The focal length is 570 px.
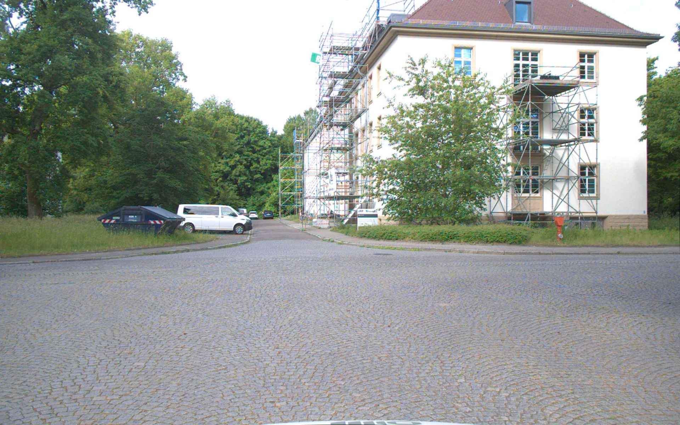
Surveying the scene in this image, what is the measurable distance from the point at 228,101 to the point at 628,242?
53701mm

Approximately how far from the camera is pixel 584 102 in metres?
36.8

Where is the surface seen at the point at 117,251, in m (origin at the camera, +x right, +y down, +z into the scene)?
(-9.08, 1.63, 22.77)

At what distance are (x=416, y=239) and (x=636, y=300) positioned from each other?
16637 mm

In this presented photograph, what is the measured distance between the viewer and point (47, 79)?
36798 mm

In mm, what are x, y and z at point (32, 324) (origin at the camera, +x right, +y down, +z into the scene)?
(-4397, 1542, 8025)

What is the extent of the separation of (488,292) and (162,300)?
6019 millimetres

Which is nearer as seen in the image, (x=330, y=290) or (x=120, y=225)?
(x=330, y=290)

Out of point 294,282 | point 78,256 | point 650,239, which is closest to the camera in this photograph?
point 294,282

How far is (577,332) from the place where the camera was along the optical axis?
745 cm

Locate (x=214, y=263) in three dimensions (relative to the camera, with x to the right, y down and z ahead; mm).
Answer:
(-3788, 1503, 16518)

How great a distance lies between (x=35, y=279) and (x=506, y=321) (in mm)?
11068

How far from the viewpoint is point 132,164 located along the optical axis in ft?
177

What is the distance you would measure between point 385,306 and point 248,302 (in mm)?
2313

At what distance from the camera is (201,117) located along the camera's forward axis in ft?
209

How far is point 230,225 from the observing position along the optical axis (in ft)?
130

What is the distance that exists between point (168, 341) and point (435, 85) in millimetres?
25267

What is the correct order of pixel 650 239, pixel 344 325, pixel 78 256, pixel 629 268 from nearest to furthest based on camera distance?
pixel 344 325, pixel 629 268, pixel 78 256, pixel 650 239

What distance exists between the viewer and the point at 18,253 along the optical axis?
20656 millimetres

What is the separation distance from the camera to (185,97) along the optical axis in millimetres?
64369

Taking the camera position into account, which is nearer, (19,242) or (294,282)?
(294,282)

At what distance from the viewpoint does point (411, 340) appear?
6888 millimetres
